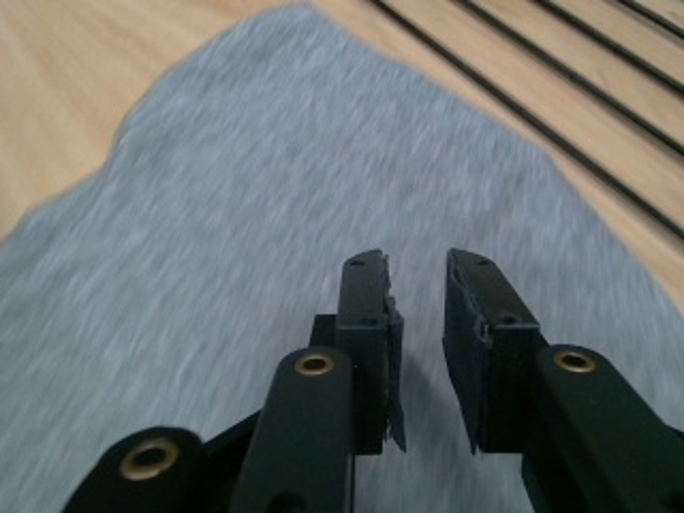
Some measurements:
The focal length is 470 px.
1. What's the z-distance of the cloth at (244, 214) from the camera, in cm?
It's roughly 15.1 cm from the lens.
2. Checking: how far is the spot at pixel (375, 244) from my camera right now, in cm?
The spot at pixel (375, 244) sits about 13.7 cm away.
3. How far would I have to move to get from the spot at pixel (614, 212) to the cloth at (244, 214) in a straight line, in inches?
Roughly 4.8 in in a straight line.
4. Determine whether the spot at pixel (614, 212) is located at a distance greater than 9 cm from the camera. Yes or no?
yes
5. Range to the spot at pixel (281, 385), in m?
The spot at pixel (281, 385) sits about 0.064 m away.
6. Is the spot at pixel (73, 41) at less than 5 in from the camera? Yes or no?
no
